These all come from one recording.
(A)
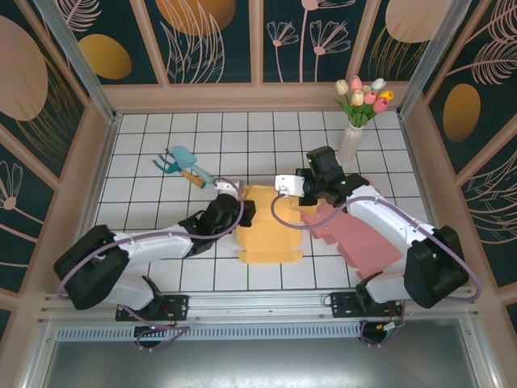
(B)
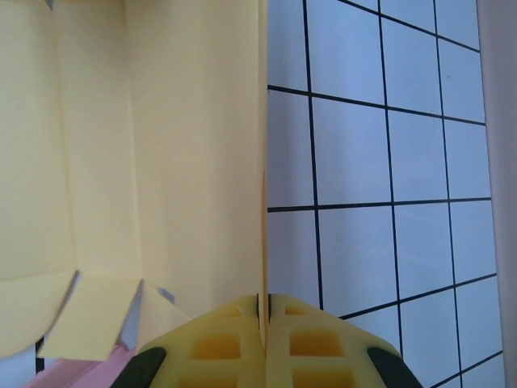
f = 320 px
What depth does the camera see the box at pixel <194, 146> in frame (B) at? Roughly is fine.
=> 14 cm
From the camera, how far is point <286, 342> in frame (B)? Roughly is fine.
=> 7 cm
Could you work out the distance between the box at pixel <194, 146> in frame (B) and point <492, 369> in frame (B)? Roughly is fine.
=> 48 cm
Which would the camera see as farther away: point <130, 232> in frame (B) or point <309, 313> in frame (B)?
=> point <130, 232> in frame (B)
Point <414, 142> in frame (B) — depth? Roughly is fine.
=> 35 cm
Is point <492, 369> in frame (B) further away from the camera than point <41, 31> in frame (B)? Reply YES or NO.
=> YES
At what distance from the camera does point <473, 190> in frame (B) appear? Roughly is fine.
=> 40 cm
